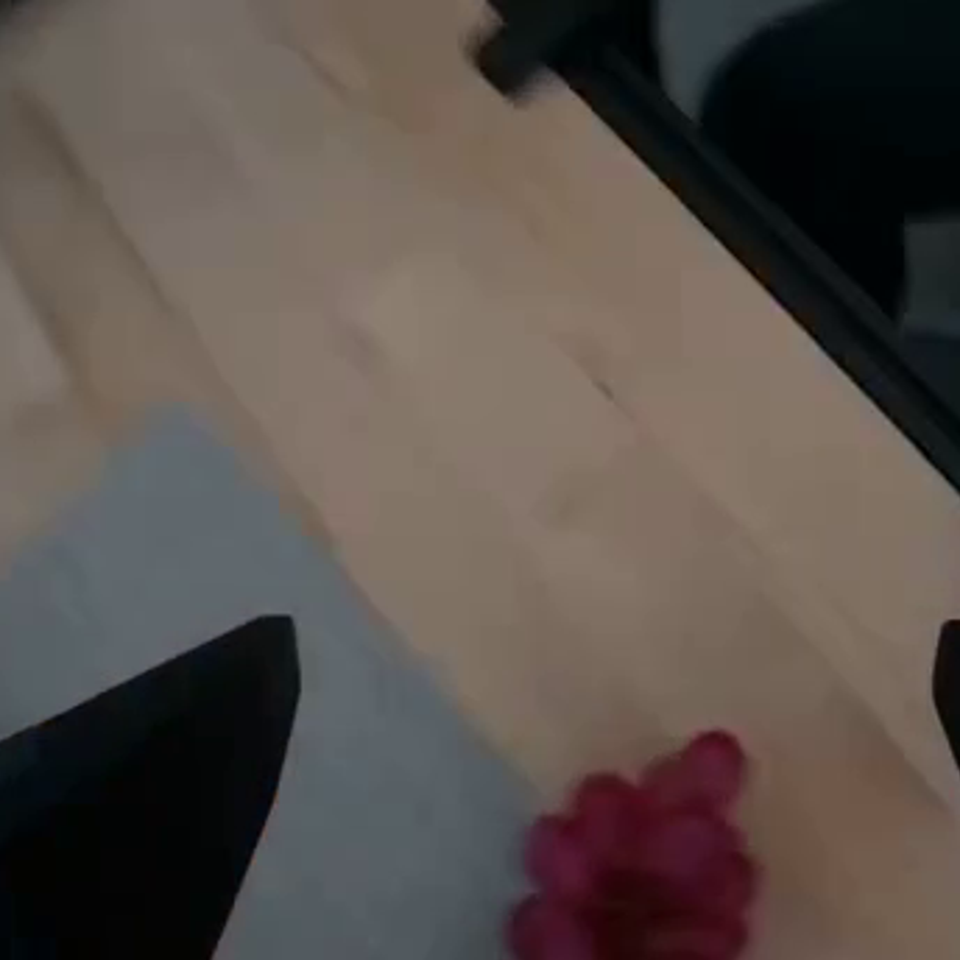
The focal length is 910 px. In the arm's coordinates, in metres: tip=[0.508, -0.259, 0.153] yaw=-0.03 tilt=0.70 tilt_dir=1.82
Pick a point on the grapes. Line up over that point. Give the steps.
Grapes: at (634, 880)
Going straight down, the gripper lands at: (714, 748)
Gap right in the image ~ -0.020 m
Gap up in the image ~ -0.032 m
Image right, in the arm's axes = (cos(yaw), sin(yaw)) = (cos(-0.03), sin(-0.03)) = (1.000, -0.030)
Image up, in the arm's axes = (-sin(yaw), cos(yaw)) = (0.030, 1.000)
Move = gap right * image right + gap up * image up = -0.020 * (1.000, -0.030) + (-0.032) * (0.030, 1.000) = (-0.021, -0.031) m
Target = tip + move = (0.508, -0.259) + (-0.021, -0.031) = (0.487, -0.290) m
Distance to move = sqrt((-0.021)**2 + (-0.031)**2) = 0.037 m
Lined up before moving (within 0.02 m)? 0.037 >= 0.02, so no
